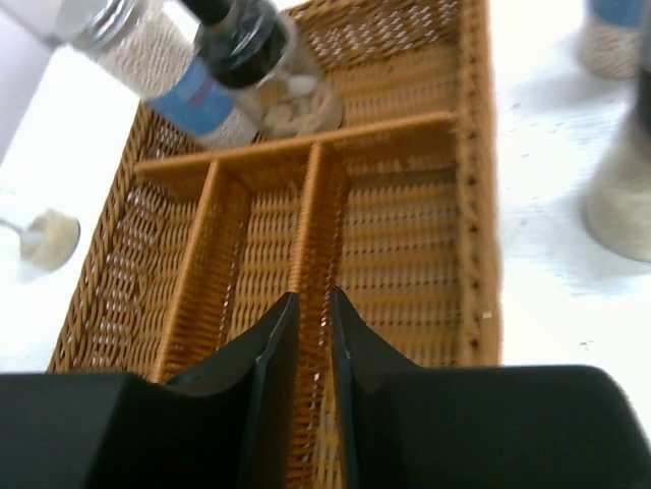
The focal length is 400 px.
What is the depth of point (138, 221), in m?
0.338
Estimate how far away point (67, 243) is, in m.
0.421
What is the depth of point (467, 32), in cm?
23.2
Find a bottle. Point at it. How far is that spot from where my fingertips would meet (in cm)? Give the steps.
Where the fingertips would meet: at (313, 300), depth: about 14.9 cm
Bottle: at (129, 36), depth: about 24.4 cm
Forward = object depth - fingertip depth = 24.4 - 14.9 = 9.5 cm
Right of the fingertips: about -11.7 cm
Down from the fingertips: about -15.0 cm
Straight-line distance = sqrt(forward^2 + right^2 + down^2) = sqrt(9.5^2 + (-11.7)^2 + (-15.0)^2) = 21.3 cm
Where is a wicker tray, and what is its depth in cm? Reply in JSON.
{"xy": [376, 208], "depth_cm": 27.7}
